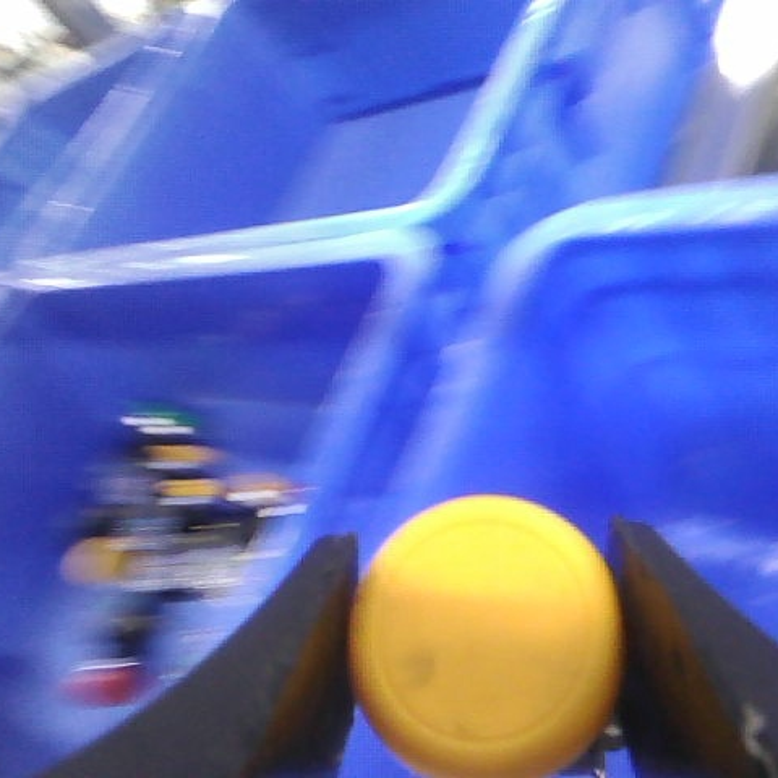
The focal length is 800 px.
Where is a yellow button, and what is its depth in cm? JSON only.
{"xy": [485, 619], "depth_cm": 10.5}
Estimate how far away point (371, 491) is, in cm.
30.3
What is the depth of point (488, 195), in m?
0.356
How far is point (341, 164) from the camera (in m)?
0.747
